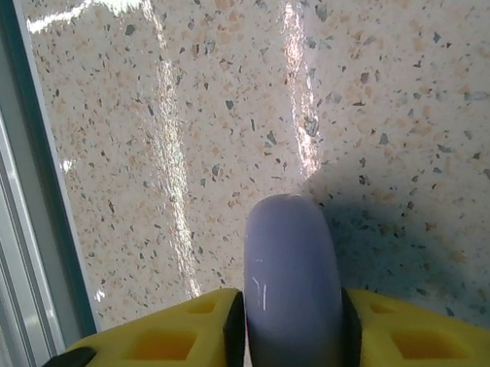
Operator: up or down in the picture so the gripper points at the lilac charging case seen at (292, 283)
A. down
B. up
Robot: B.
